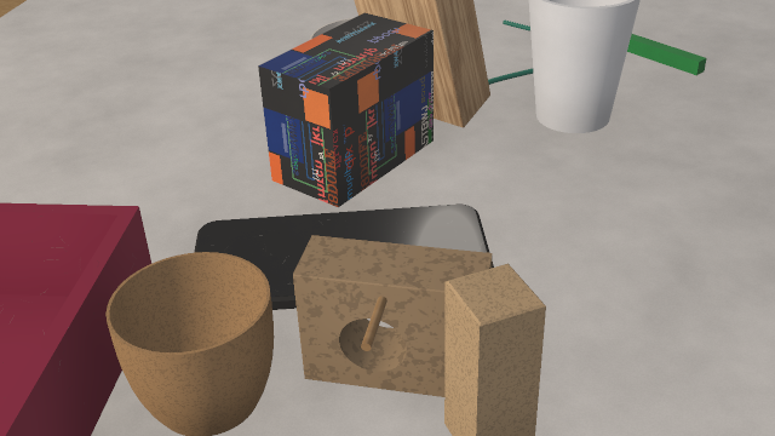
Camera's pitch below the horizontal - 34 deg
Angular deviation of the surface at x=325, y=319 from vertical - 0 deg
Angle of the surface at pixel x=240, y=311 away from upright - 9 deg
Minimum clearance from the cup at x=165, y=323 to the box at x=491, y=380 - 0.073 m
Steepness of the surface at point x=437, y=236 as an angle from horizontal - 0 deg
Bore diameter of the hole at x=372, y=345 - 0.030 m
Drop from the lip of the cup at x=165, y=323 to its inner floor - 0.054 m
